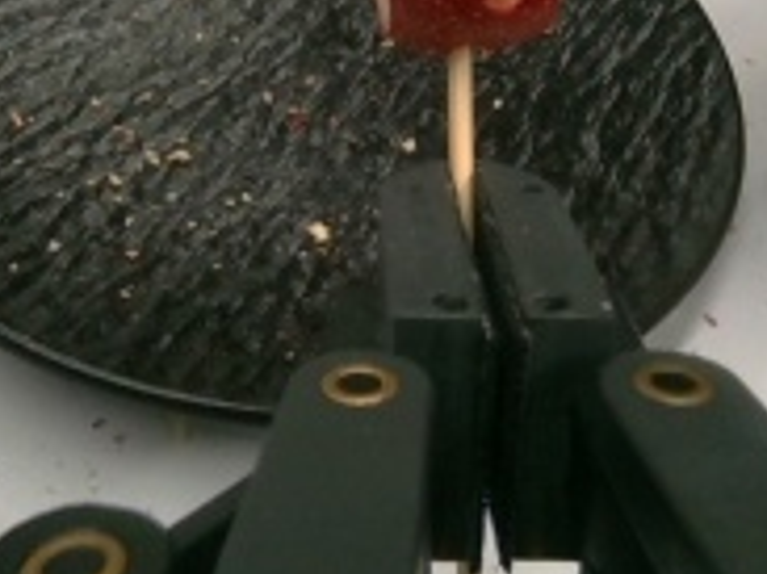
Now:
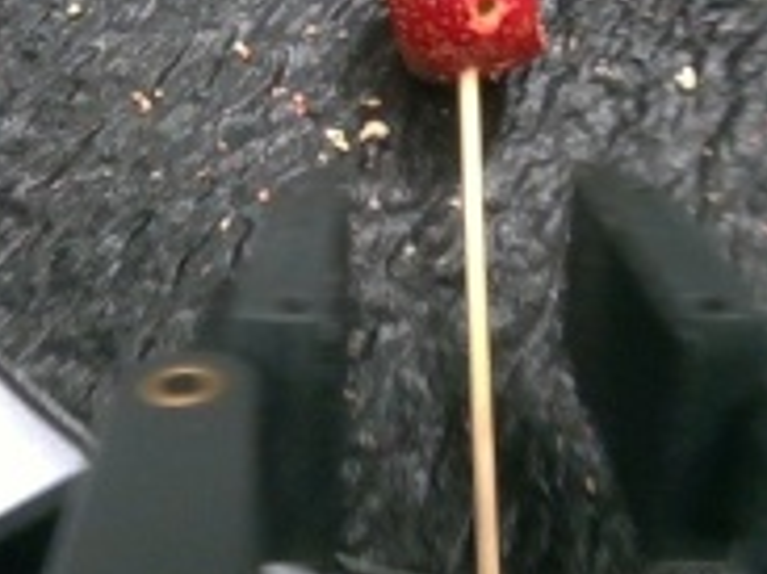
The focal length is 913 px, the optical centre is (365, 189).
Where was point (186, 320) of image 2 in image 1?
[19, 239]
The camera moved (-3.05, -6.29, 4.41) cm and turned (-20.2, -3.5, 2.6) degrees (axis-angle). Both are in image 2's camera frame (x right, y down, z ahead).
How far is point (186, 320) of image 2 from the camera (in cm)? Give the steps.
Match in image 1: (19, 239)
Lens distortion: small
Without the rotation = (19, 239) rotated by (20.2, 3.5, -2.6) degrees = (64, -74)
Disparity in y = -74 − 320 = -394 px
Pixels from centre = -74 − 189 = -263 px
Depth = (focal length × move down − pixels from centre × move ahead) ÷ disparity = (913 × (-6.29) − (-263) × 4.41) ÷ (-394) = (-5742.77 − (-1159.83)) ÷ (-394) = -4582.94 ÷ (-394) = 11.6 cm
